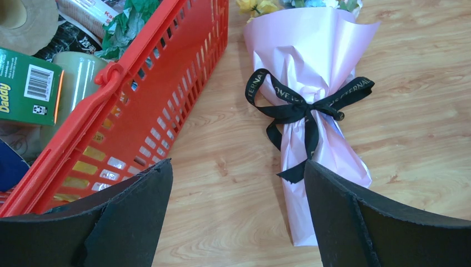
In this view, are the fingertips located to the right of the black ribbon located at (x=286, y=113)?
nope

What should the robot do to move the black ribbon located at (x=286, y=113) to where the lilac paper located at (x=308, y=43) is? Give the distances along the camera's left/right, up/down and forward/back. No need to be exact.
3 cm to the right; 11 cm up; 1 cm back

